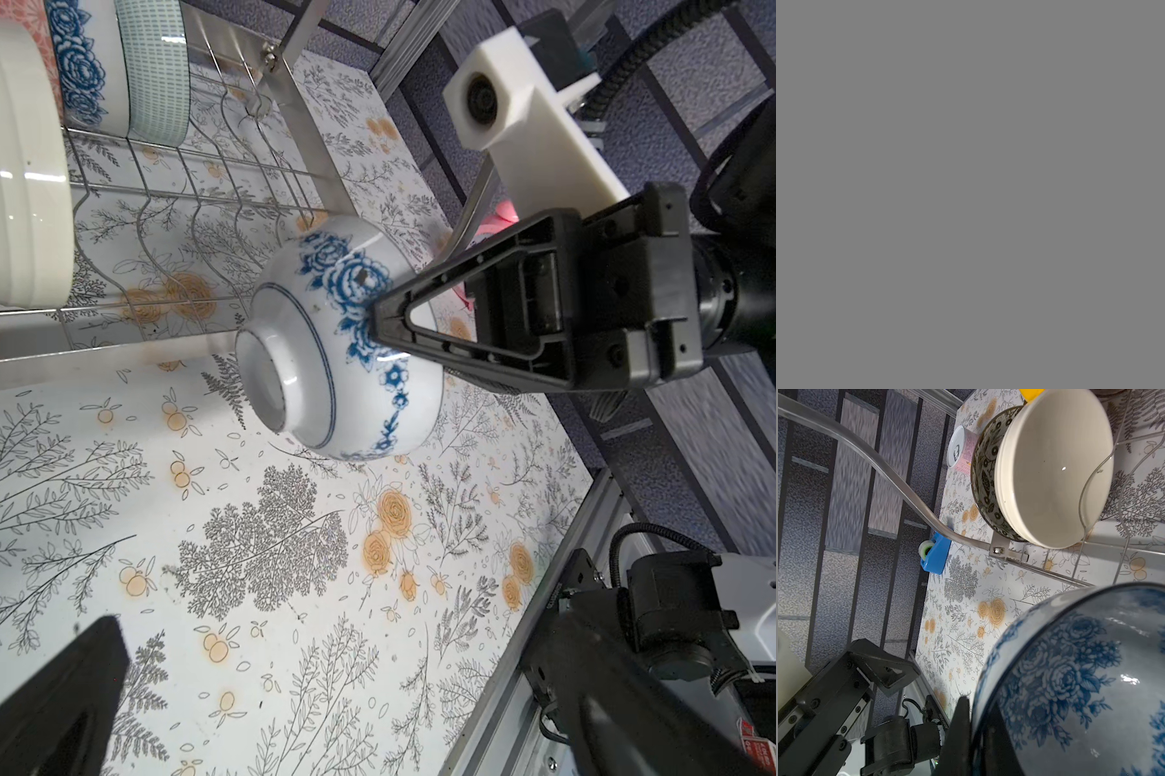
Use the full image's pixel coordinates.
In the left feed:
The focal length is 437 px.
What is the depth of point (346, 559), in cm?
33.0
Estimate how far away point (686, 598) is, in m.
0.36
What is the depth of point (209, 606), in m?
0.26
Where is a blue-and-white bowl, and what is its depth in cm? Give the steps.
Position in the image: (311, 397)
Edge pixels: (301, 237), (367, 460)
Apparent size = √((367 − 301)² + (460 − 237)²) = 233 px
Actual size ≈ 9.5 cm
Distance from the camera = focal length × actual size ÷ apparent size = 437 × 9.5 ÷ 233 = 17.8 cm
